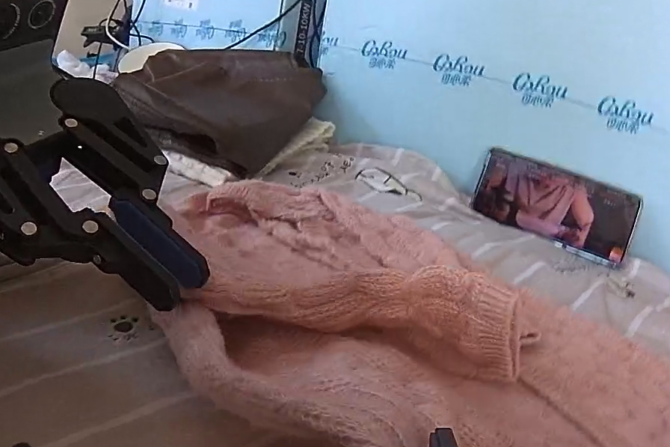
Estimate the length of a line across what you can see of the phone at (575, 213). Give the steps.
Actual size ~ 16.2 cm
Endpoints: (478, 179), (633, 234)
Size in the image = sqrt((633 - 478)**2 + (234 - 179)**2) = 164 px
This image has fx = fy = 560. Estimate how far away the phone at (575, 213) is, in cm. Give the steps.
Depth = focal length * actual size / size in the image = 560 * 16.2 / 164 = 55.3 cm
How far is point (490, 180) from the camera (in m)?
0.54
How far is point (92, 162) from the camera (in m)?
0.24
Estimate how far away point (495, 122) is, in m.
0.54
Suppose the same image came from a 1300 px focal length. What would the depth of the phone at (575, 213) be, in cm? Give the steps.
Depth = focal length * actual size / size in the image = 1300 * 16.2 / 164 = 128.4 cm
